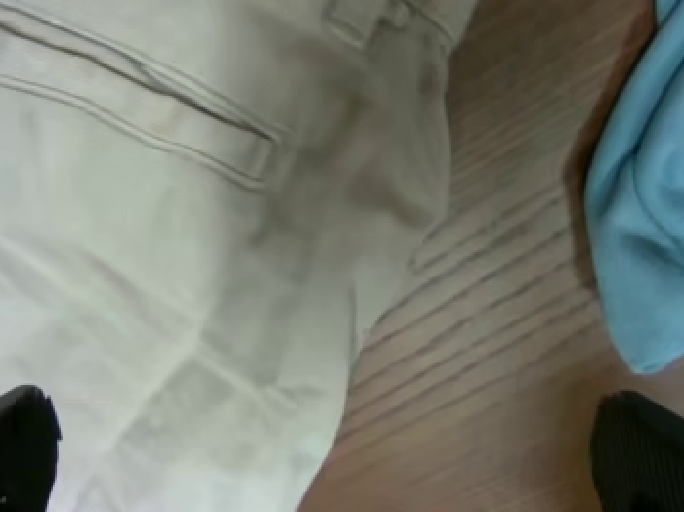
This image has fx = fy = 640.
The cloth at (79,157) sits 0.155m from the gripper's fingertips.
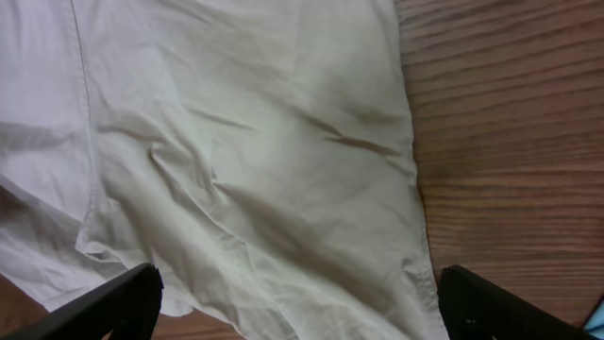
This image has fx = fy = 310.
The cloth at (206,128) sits 0.206m from the gripper's fingertips.
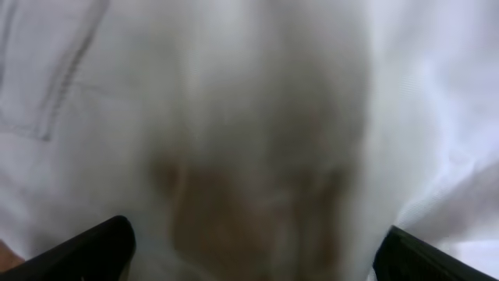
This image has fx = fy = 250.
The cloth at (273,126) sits 0.040m from the gripper's fingertips.
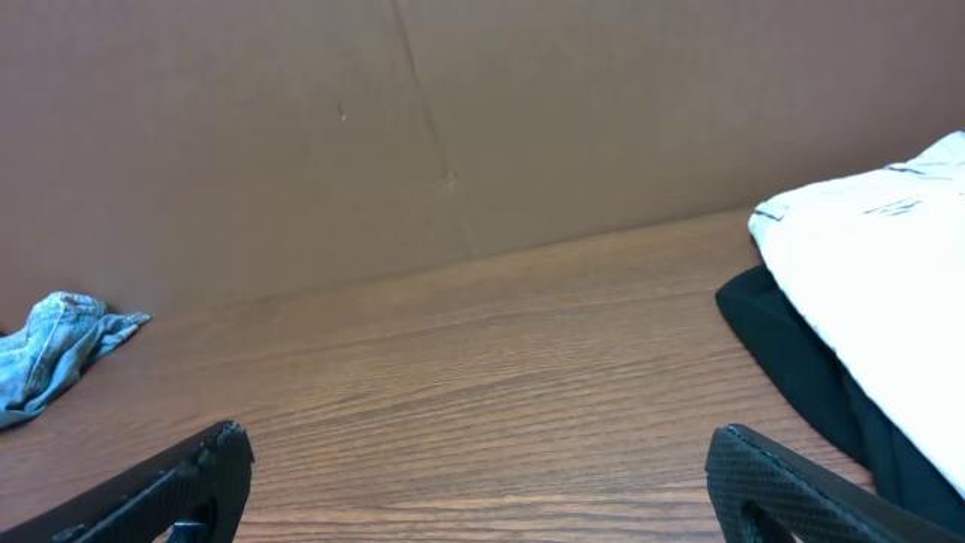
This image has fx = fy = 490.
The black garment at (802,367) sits 0.318m from the gripper's fingertips.
